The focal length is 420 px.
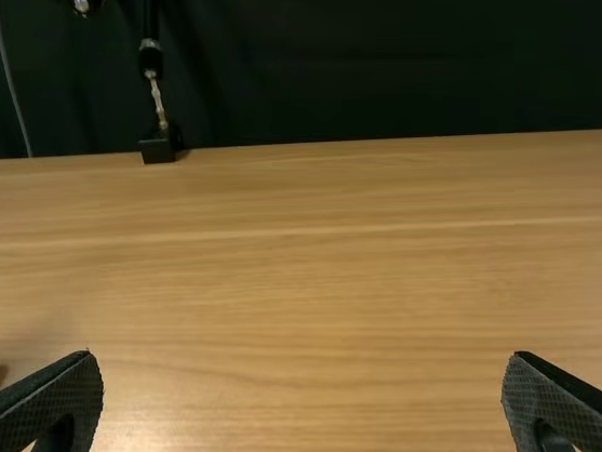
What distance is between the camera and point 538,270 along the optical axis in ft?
1.139

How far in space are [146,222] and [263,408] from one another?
27.1 centimetres

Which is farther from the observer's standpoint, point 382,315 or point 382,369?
point 382,315

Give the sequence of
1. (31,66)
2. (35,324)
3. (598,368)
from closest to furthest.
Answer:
1. (598,368)
2. (35,324)
3. (31,66)

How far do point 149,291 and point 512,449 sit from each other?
28.5cm

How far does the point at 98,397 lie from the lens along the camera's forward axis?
9.6cm

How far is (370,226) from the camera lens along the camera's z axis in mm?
419

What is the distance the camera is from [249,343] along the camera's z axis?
0.303m

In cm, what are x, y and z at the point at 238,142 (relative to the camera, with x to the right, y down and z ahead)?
(-10.9, -14.6, 72.7)

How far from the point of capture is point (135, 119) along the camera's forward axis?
2.344 ft

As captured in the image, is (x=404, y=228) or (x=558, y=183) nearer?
(x=404, y=228)

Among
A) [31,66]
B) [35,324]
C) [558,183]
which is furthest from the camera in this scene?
[31,66]

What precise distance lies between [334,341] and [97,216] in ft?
1.053

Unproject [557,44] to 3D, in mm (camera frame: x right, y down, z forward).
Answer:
(372, -264, 601)

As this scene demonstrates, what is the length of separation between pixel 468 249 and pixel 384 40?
386 millimetres

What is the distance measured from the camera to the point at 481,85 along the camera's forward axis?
640 millimetres

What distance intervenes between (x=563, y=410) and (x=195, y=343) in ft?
0.881

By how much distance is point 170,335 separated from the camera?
1.029ft

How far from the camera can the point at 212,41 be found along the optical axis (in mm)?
648

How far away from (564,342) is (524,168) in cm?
28.2

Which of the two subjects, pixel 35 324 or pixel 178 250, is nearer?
pixel 35 324

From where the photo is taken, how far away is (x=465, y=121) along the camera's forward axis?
2.199 feet

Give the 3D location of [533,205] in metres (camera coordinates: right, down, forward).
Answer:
(0.241, -0.021, 0.432)
